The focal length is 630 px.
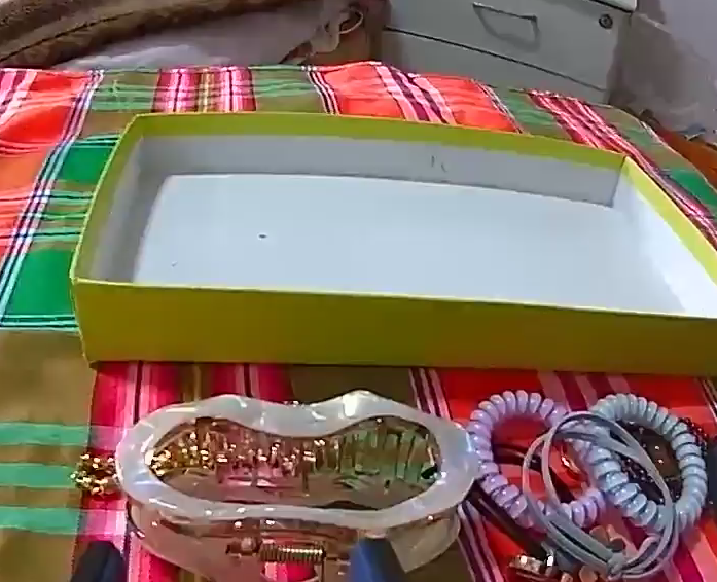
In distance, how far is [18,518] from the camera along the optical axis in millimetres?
152

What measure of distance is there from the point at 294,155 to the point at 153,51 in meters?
0.371

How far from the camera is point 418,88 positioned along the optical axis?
1.472 feet

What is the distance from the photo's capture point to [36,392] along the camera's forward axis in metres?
0.190

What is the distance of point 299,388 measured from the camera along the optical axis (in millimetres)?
211

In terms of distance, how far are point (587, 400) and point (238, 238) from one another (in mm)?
160

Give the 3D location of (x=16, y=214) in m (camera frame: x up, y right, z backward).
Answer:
(0.042, -0.162, -0.273)

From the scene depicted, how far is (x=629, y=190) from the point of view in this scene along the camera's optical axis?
13.69 inches

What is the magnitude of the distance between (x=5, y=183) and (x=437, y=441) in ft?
0.874

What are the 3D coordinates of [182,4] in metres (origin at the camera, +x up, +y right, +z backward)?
(0.328, -0.179, -0.641)

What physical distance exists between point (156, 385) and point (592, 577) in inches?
5.94

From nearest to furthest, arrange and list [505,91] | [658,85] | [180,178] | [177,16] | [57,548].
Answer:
[57,548] < [180,178] < [505,91] < [177,16] < [658,85]

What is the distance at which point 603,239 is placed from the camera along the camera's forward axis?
32.8cm

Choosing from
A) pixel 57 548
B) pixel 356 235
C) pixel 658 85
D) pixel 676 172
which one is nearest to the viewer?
pixel 57 548

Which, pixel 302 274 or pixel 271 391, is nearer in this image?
pixel 271 391

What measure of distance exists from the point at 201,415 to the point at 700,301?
0.248 meters

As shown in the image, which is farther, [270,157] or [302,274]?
[270,157]

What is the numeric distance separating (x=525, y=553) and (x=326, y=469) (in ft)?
0.212

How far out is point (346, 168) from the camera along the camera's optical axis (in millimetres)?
335

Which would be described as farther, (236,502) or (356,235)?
(356,235)

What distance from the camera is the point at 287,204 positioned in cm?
30.2

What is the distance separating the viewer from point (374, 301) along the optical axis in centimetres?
20.6

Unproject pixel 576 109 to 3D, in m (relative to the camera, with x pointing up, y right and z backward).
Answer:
(0.158, 0.190, -0.506)
